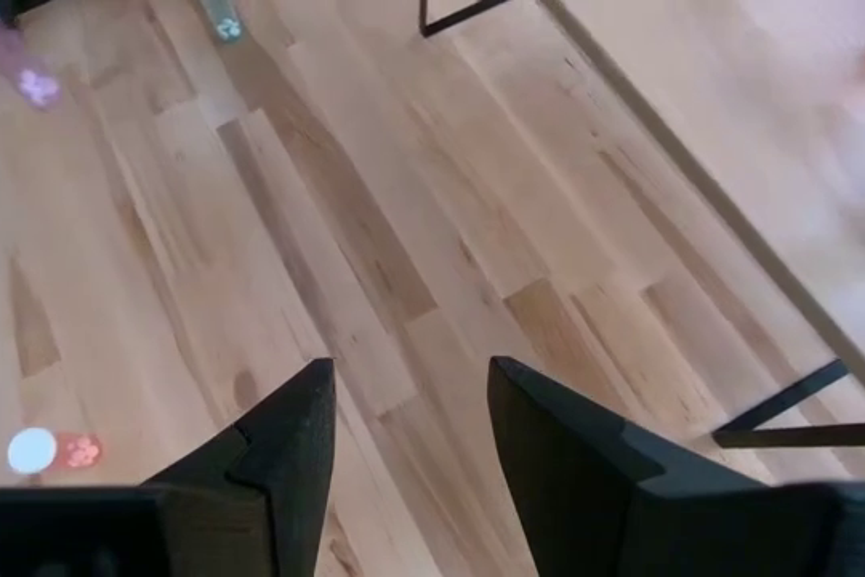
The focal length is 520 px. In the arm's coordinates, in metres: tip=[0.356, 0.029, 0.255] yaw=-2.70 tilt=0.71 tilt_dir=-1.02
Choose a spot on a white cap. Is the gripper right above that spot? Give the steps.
White cap: at (34, 446)
Spot straight below the gripper: (421, 444)
Error right in the image ~ -0.232 m
Error up in the image ~ -0.005 m
Image right, in the arm's axes = (cos(yaw), sin(yaw)) = (cos(-2.70), sin(-2.70)) = (-0.904, -0.427)
Image up, in the arm's axes = (-sin(yaw), cos(yaw)) = (0.427, -0.904)
Move = error right * image right + error up * image up = -0.232 * (-0.904, -0.427) + (-0.005) * (0.427, -0.904) = (0.208, 0.104) m
Target = tip + move = (0.356, 0.029) + (0.208, 0.104) = (0.564, 0.133) m
Distance to move = sqrt(0.208**2 + 0.104**2) = 0.233 m
Lined up (within 0.02 m)? 0.233 >= 0.02, so no
